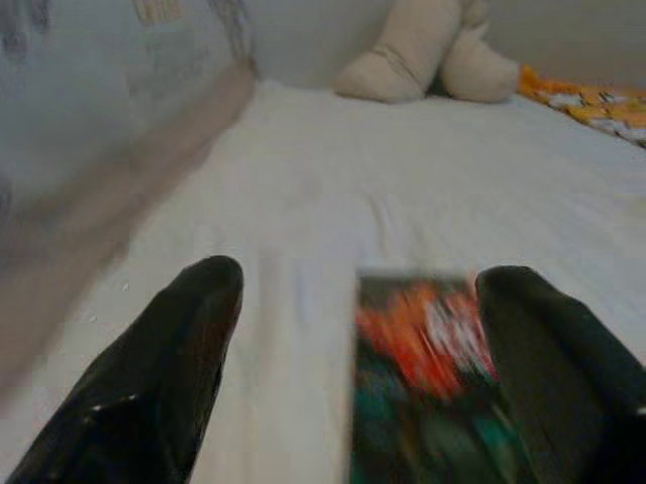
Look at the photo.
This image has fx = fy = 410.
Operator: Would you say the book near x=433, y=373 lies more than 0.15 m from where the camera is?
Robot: Yes.
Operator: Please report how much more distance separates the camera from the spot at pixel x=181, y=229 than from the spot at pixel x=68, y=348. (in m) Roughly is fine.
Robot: 0.15
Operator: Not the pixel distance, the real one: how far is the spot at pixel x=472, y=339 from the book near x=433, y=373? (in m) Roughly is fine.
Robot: 0.04
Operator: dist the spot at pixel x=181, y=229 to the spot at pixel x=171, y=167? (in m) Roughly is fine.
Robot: 0.16
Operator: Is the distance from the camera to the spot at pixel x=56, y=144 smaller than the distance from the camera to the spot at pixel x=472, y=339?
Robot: No.
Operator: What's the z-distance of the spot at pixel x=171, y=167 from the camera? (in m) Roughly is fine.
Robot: 0.58
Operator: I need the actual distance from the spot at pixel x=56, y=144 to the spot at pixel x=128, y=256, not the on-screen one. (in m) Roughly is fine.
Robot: 0.12
